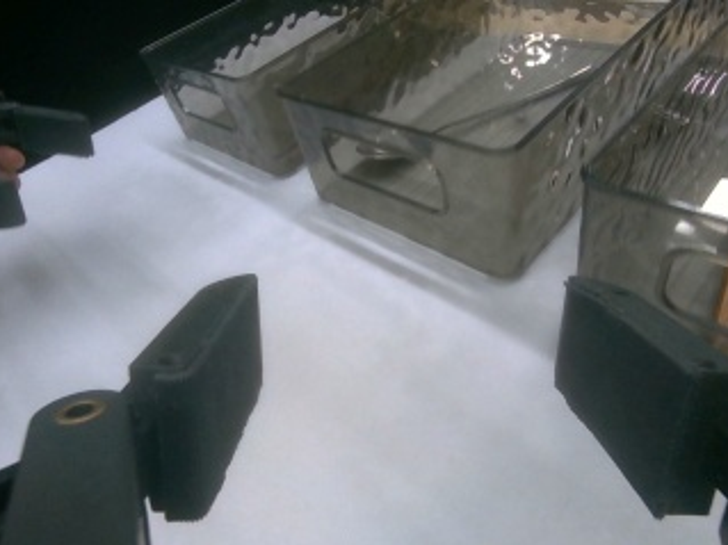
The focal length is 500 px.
Question: Pixel 370,135 further away than pixel 553,420?
A) Yes
B) No
Answer: A)

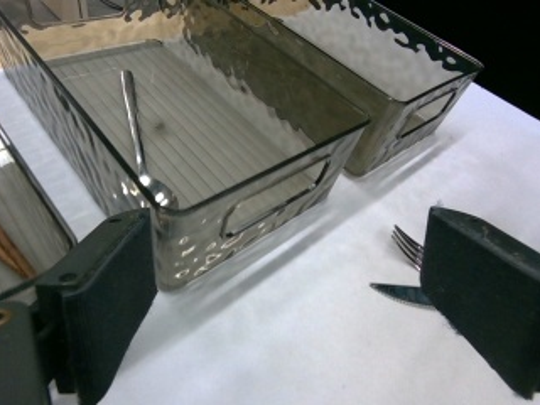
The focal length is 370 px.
Question: Pixel 392,301 further away than pixel 125,27?
A) Yes
B) No
Answer: B)

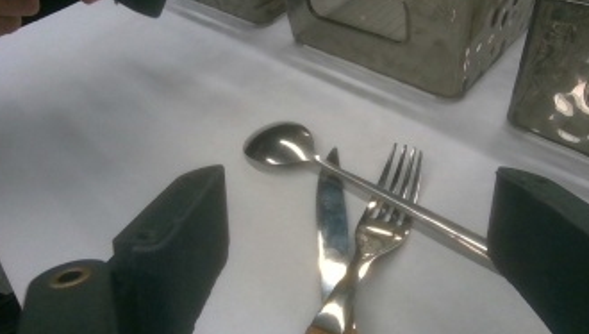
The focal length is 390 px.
Question: Pixel 250,36 further away than pixel 409,141?
A) No
B) Yes
Answer: B)

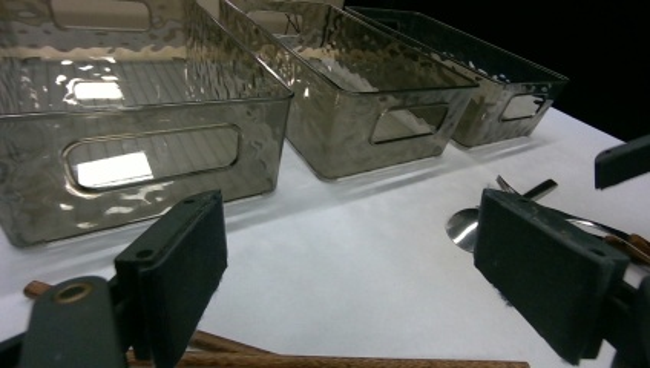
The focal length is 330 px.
Question: Pixel 256,203 further away than pixel 598,276?
A) Yes
B) No
Answer: A)

